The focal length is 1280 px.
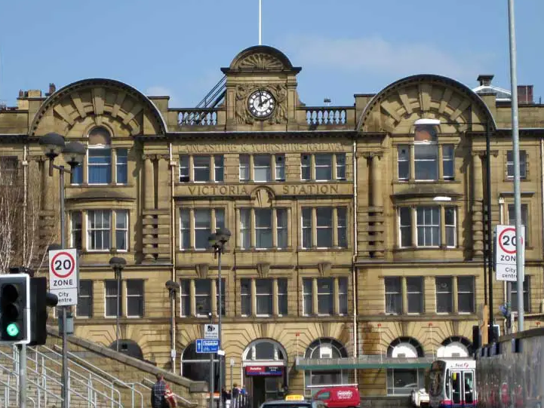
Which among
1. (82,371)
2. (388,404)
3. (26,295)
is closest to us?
(26,295)

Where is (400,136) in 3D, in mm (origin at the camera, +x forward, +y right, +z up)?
(72934, 7307, 3825)

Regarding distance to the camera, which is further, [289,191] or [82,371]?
[289,191]

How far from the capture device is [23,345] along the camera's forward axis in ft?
56.5

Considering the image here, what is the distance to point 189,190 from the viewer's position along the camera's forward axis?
2855 inches

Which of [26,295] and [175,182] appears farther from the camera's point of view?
[175,182]

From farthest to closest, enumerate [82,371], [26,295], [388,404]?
1. [388,404]
2. [82,371]
3. [26,295]

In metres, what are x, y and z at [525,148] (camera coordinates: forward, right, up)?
(72.75, 14.39, 3.17)

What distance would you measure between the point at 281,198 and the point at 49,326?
95.0ft

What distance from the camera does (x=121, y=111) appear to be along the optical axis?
7303 cm

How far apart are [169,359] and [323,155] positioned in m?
14.4

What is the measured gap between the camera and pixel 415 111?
7289 cm

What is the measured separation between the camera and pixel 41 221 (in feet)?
235

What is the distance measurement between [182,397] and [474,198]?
36.2m

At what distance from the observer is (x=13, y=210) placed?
6499 cm

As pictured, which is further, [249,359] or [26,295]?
[249,359]

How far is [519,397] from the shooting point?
1820cm

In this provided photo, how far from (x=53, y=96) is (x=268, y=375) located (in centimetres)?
1991

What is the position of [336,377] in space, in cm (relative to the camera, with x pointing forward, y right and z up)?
(7057, 359, -959)

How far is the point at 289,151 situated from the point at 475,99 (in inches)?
430

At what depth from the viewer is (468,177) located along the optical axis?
72575 mm

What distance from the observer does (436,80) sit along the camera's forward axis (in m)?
72.2

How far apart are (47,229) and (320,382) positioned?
57.2 ft
